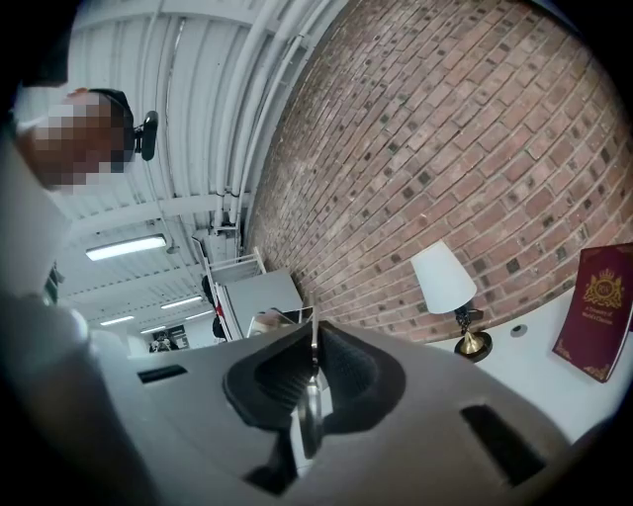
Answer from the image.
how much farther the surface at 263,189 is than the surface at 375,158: 3.0 ft
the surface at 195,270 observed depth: 9.1 ft
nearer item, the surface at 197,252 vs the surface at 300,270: the surface at 300,270
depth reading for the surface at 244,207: 6.5 ft
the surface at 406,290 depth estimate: 1.8 ft
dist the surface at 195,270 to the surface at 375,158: 12.6 ft
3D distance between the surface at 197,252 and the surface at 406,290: 9.8 ft
